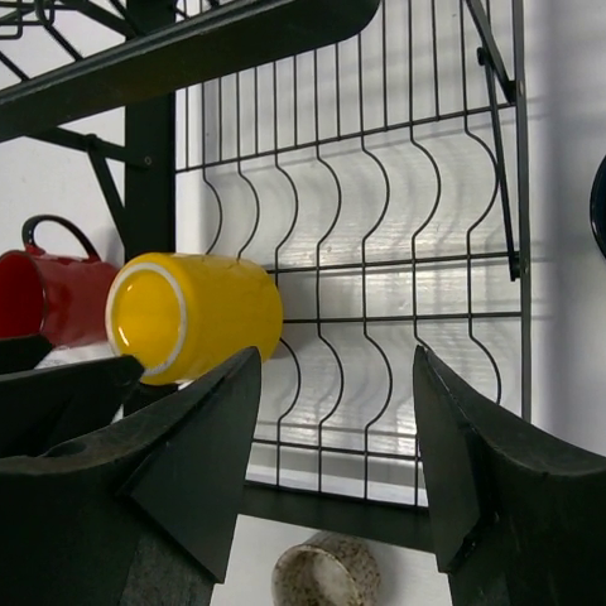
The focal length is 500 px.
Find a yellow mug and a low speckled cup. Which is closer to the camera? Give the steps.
Yellow mug: pixel (183, 312), depth ≈ 28.8 cm
Low speckled cup: pixel (330, 571), depth ≈ 36.3 cm
Depths: 28.8 < 36.3
Closer to the camera: yellow mug
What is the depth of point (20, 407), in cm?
19.7
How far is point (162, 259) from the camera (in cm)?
30.0
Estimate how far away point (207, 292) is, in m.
0.30
